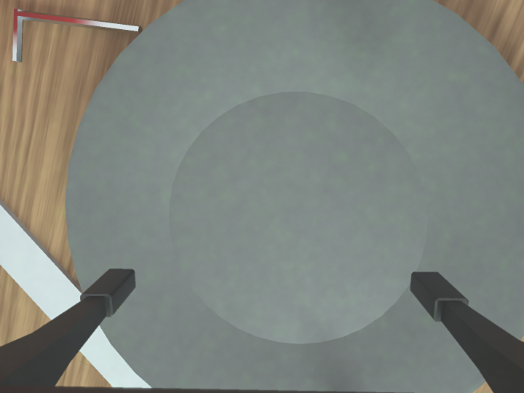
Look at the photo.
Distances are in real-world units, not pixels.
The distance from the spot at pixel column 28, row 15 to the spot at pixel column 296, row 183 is 17.3 cm.
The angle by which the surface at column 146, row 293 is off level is 20 degrees.
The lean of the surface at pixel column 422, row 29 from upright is 70 degrees.
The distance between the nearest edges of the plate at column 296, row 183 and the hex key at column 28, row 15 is 1.9 cm.
